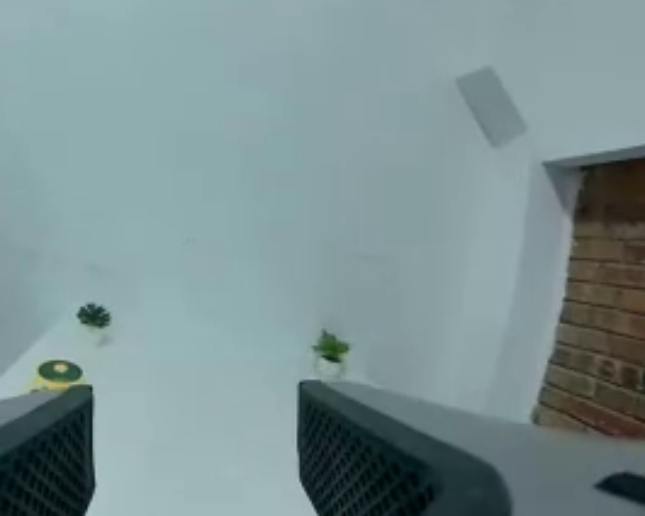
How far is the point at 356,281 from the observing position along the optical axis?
986 millimetres

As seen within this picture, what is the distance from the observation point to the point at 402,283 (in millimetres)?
1045

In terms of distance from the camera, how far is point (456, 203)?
1105 mm

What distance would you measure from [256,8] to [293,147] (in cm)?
38.5

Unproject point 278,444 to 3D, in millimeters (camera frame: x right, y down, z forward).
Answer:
(-53, 284, 544)

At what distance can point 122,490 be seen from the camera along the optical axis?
0.33 metres

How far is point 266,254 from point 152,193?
12.13 inches

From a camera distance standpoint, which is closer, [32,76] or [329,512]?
[329,512]

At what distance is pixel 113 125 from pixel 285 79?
44.7 cm

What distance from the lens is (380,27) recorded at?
38.38 inches

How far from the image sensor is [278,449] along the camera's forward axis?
53.1cm

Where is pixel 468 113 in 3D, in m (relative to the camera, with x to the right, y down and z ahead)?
(0.463, -0.423, 1.114)

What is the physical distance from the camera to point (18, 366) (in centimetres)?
44.2

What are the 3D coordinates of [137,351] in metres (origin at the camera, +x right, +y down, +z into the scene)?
(-0.367, 0.206, 0.689)

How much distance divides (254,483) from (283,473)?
53 millimetres

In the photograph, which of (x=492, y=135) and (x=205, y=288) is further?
(x=492, y=135)

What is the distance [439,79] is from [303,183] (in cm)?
55.4

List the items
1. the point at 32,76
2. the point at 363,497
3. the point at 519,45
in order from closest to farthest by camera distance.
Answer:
1. the point at 363,497
2. the point at 32,76
3. the point at 519,45

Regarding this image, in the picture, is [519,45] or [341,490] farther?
[519,45]

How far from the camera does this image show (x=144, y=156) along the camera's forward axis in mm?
743

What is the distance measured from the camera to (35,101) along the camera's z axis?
0.62 meters

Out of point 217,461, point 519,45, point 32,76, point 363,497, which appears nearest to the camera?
point 363,497

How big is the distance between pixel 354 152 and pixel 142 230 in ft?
1.86
